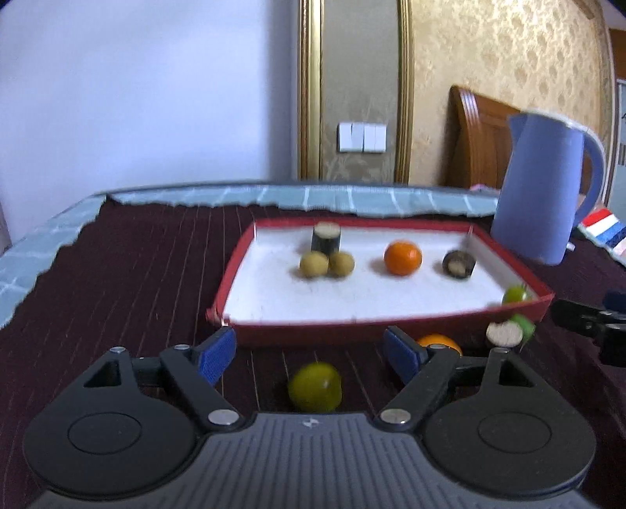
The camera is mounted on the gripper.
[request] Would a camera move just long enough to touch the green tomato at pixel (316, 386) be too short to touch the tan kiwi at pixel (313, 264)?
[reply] yes
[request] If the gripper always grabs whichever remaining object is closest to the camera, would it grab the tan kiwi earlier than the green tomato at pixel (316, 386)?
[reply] no
